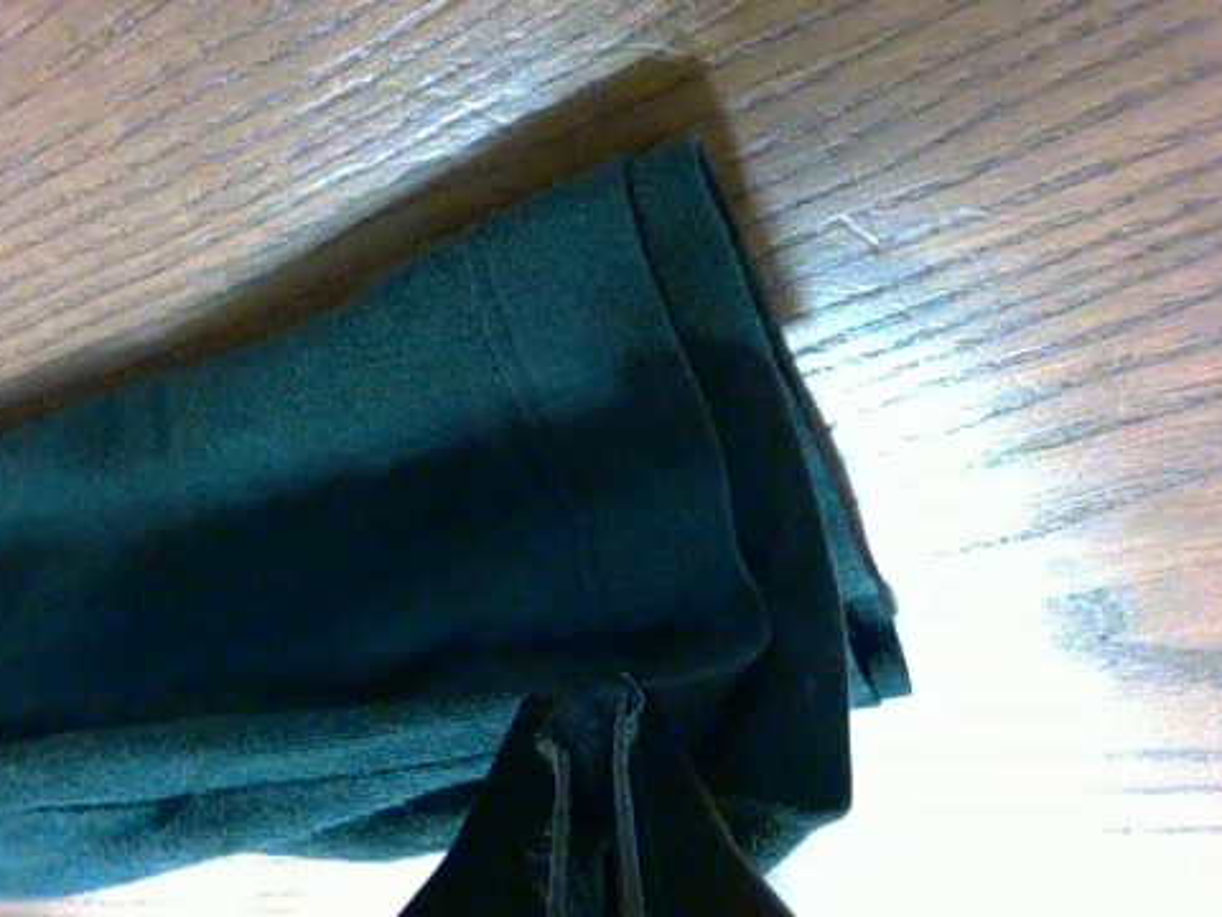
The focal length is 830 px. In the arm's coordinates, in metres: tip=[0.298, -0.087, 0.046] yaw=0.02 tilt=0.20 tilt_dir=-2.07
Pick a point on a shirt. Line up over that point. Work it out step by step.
Shirt: pixel (540, 485)
Spot straight below the gripper: (617, 496)
Gap right in the picture ~ -0.013 m
Gap up in the picture ~ -0.001 m
Picture right, in the arm's axes = (cos(yaw), sin(yaw)) = (cos(0.02), sin(0.02)) = (1.000, 0.020)
Picture up, in the arm's axes = (-sin(yaw), cos(yaw)) = (-0.020, 1.000)
Move = gap right * picture right + gap up * picture up = -0.013 * (1.000, 0.020) + (-0.001) * (-0.020, 1.000) = (-0.013, -0.001) m
Goal = tip + move = (0.298, -0.087) + (-0.013, -0.001) = (0.285, -0.088) m
Distance to move = sqrt((-0.013)**2 + (-0.001)**2) = 0.013 m
Lined up already (within 0.02 m)? 0.013 < 0.02, so yes
